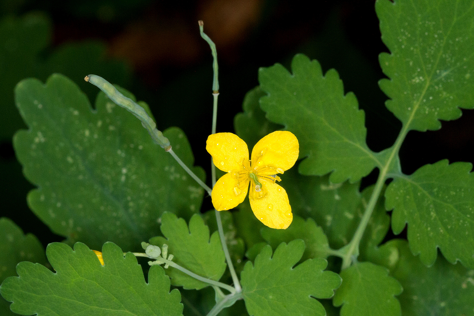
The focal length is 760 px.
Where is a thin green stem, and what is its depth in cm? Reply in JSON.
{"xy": [214, 168], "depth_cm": 18.5}
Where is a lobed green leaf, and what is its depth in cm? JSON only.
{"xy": [98, 167], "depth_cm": 20.6}
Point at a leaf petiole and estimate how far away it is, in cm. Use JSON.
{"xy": [373, 199], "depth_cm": 19.4}
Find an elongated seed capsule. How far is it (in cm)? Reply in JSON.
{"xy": [129, 108], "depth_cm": 16.0}
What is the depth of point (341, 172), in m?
0.194
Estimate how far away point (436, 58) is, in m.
0.187
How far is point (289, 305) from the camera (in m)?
0.176
